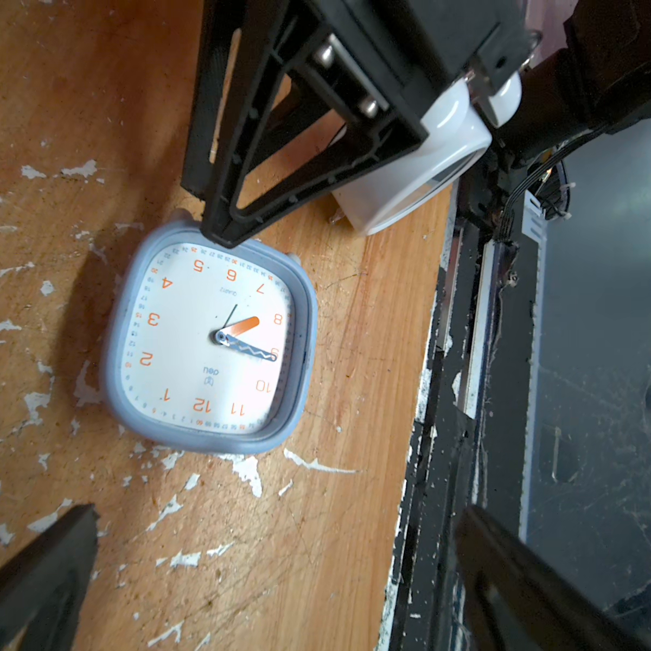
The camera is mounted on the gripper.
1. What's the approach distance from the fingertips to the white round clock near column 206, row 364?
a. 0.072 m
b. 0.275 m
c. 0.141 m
a.
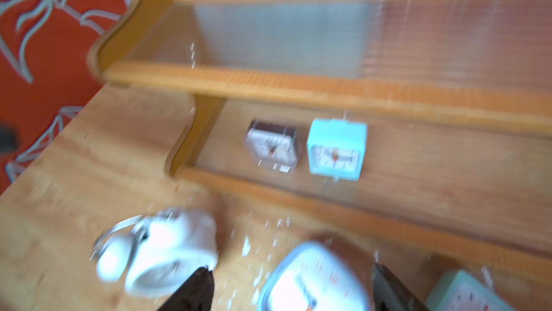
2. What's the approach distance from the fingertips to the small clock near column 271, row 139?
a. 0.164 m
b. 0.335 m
a.
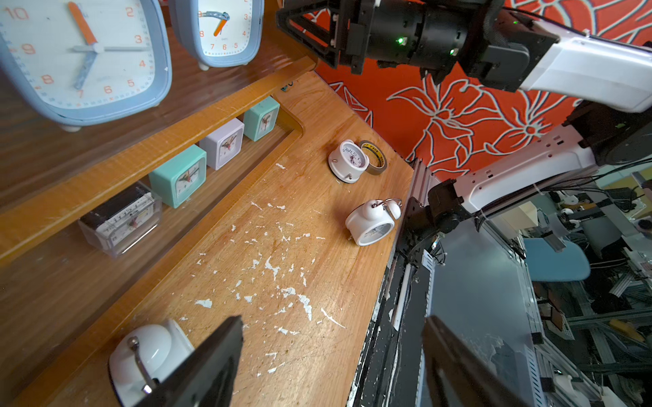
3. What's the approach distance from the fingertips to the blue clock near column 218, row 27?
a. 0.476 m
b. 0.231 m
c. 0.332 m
b.
